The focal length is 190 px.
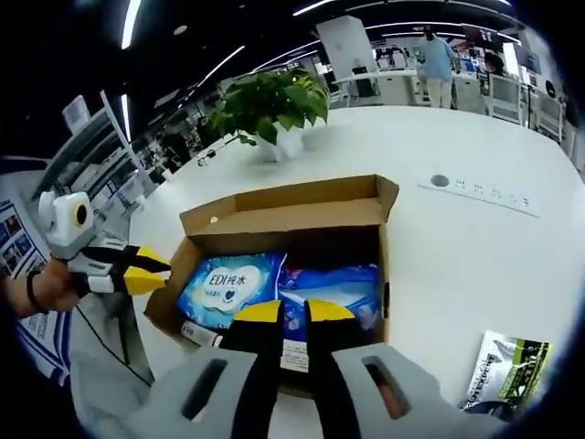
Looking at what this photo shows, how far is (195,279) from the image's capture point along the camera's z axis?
27.2cm

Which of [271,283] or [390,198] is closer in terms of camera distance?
[390,198]

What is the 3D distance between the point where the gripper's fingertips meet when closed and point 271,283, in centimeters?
9.2

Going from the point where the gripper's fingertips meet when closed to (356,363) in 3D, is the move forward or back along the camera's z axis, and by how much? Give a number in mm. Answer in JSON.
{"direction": "back", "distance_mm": 80}

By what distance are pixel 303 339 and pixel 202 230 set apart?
22.6 centimetres

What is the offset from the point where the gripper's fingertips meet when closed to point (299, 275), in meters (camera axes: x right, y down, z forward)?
(-0.005, 0.010, 0.079)

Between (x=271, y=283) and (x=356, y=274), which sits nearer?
(x=356, y=274)

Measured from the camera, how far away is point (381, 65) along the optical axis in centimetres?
337.4

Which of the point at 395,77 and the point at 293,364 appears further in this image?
the point at 395,77

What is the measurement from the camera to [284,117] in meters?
0.45

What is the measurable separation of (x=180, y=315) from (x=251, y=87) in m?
0.51

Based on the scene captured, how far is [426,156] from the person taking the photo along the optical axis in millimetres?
353

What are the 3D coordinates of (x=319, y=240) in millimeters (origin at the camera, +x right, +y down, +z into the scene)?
(28, 25, 202)

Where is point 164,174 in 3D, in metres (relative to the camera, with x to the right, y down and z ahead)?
(-0.942, -0.308, 1.156)

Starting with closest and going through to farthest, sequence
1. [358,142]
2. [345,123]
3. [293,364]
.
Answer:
1. [293,364]
2. [358,142]
3. [345,123]

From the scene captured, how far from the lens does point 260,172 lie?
0.59 metres

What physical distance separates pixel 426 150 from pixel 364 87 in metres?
4.14

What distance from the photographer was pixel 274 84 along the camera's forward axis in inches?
16.34

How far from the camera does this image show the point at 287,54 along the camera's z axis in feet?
13.72

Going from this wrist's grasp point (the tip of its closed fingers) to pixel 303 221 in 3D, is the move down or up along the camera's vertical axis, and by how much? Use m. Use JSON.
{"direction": "up", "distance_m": 0.049}

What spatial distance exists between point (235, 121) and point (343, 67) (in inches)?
203.83

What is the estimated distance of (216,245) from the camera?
0.27m

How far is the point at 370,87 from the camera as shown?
3.26 metres

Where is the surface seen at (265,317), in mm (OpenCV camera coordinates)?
(-13, 49, 84)

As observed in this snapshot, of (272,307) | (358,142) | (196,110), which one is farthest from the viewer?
(196,110)

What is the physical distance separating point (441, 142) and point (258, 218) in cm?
49.9

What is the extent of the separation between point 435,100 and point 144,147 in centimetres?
677.2
